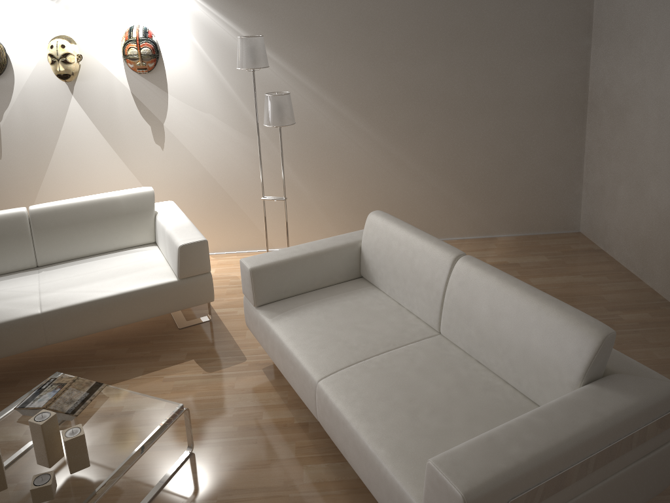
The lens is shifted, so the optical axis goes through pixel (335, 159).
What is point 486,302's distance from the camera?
2.25 meters

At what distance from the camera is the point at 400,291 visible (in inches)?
108

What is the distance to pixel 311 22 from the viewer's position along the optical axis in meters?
4.10

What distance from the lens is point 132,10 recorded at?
13.2 feet

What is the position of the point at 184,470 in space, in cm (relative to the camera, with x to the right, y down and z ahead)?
(-61, 126, 233)

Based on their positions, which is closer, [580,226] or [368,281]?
[368,281]

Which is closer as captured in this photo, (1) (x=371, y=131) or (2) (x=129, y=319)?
(2) (x=129, y=319)

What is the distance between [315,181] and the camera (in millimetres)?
4385

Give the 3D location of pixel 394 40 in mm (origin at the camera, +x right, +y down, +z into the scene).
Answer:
(429, -865, 4155)

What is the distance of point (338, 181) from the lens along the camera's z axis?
14.4 feet

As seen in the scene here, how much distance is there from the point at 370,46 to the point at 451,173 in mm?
1156

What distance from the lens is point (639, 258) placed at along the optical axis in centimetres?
376

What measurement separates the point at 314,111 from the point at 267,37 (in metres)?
0.63

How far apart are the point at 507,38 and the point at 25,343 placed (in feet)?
11.8

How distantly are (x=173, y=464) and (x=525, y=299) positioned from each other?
5.18 feet

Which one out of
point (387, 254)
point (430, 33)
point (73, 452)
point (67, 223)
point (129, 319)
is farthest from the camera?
point (430, 33)

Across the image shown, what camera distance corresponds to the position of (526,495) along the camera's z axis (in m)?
1.54

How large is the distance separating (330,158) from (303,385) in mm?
2202

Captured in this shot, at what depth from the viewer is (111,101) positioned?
4.16 meters

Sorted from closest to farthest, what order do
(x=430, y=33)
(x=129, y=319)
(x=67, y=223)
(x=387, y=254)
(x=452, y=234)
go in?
(x=387, y=254) → (x=129, y=319) → (x=67, y=223) → (x=430, y=33) → (x=452, y=234)

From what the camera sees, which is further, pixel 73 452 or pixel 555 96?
pixel 555 96

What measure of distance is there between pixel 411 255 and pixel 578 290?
1572 mm

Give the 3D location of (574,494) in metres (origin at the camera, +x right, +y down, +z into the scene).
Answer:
(0.69, 0.96, 1.65)
